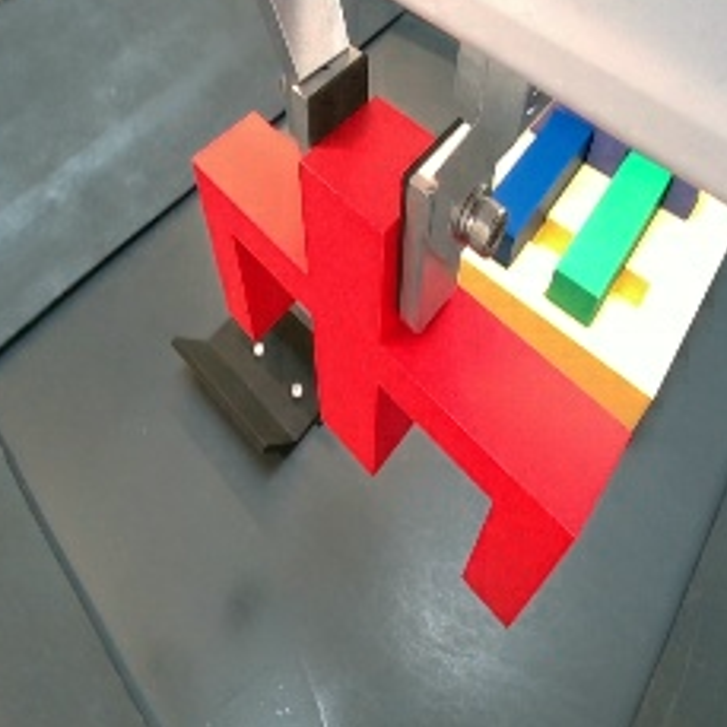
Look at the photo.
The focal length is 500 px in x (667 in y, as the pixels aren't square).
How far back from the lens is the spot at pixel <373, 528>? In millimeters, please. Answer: The depth is 383 mm.
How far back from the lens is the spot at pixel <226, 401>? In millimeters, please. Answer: The depth is 393 mm.
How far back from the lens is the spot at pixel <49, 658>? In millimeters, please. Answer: The depth is 324 mm.
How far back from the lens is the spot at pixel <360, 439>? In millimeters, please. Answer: The depth is 197 mm.
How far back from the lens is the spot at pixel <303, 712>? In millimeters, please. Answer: The depth is 329 mm.
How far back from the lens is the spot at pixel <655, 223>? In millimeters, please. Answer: The depth is 439 mm.
